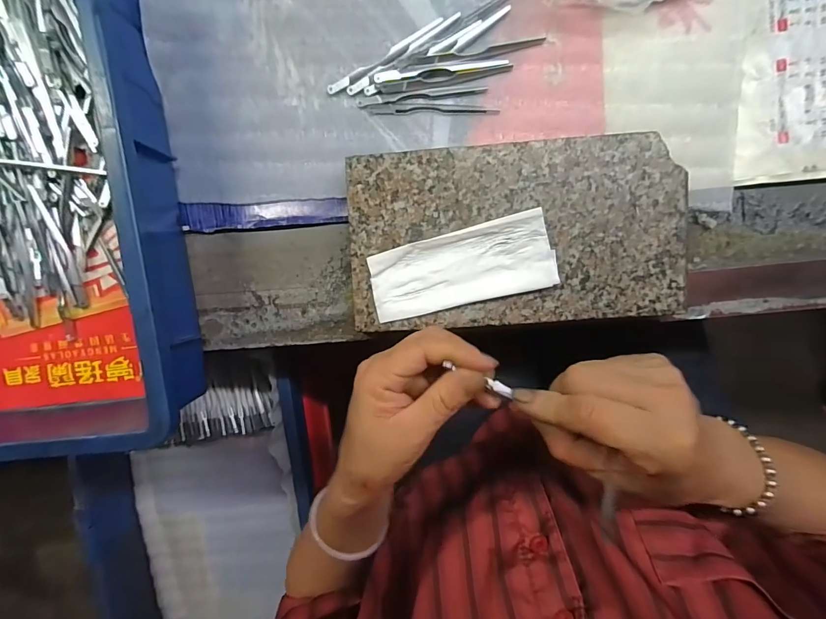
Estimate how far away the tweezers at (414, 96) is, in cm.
30.2
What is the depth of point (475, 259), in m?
0.273
